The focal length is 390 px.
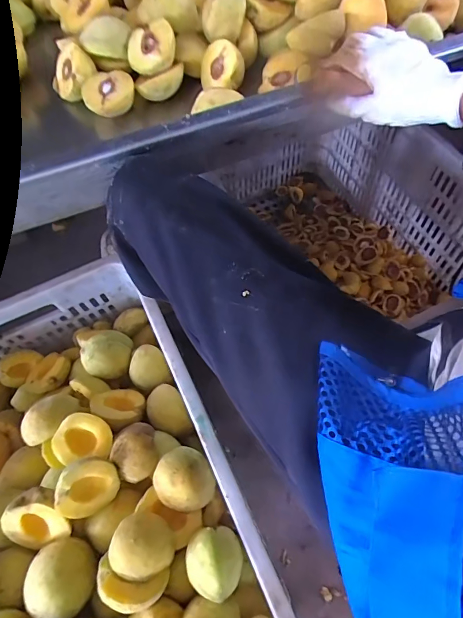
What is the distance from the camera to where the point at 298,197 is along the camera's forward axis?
88.5cm

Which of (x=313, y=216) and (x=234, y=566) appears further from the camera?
(x=313, y=216)

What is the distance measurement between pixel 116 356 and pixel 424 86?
1.532 feet

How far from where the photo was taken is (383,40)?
383mm

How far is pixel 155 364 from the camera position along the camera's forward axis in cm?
51.1

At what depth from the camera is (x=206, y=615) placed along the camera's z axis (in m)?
0.365

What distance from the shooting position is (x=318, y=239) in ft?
2.588

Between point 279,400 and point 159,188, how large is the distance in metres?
0.211

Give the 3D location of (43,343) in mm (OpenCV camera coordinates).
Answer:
(-291, 53, 605)

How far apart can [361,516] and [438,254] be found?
1.849ft

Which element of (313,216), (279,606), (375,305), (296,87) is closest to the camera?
(279,606)

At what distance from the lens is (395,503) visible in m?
0.207

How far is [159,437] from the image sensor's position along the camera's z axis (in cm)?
45.0

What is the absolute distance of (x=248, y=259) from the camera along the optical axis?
0.336 m

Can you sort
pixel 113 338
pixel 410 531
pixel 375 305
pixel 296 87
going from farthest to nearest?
1. pixel 375 305
2. pixel 113 338
3. pixel 296 87
4. pixel 410 531

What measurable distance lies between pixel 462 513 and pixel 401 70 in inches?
15.16

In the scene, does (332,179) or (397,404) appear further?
(332,179)

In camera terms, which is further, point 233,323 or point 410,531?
point 233,323

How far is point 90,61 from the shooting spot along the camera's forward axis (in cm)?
47.8

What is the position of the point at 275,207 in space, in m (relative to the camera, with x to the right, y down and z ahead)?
(0.102, -0.234, 0.901)

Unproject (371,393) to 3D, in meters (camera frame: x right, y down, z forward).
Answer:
(0.105, 0.063, 0.293)

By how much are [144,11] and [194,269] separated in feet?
1.214

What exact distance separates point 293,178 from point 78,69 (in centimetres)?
54.9
